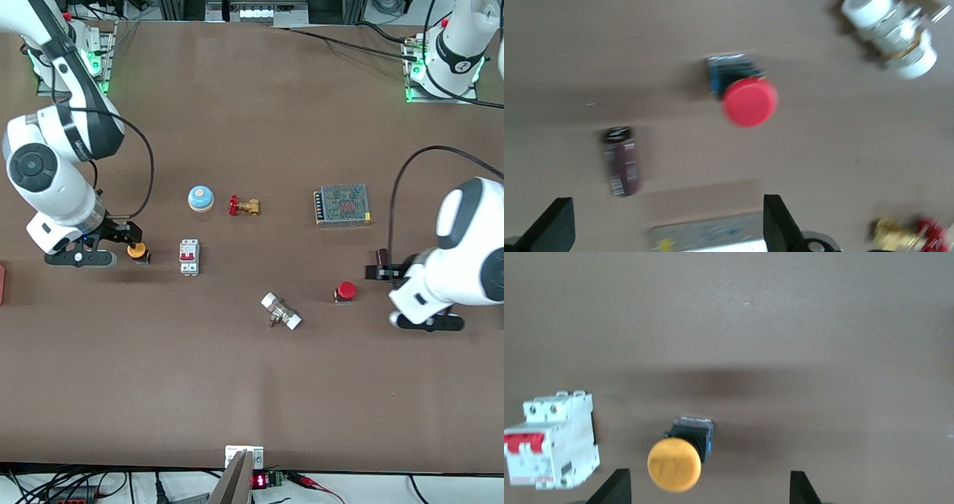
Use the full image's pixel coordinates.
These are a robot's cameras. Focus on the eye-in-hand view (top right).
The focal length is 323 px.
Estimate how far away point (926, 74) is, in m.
0.34
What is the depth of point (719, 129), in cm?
33.0
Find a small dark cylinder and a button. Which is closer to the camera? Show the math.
Small dark cylinder: pixel (623, 163), depth ≈ 30.5 cm
Button: pixel (748, 100), depth ≈ 24.1 cm
Comparison: 24.1 < 30.5
Closer to the camera: button
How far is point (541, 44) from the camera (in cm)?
27.5
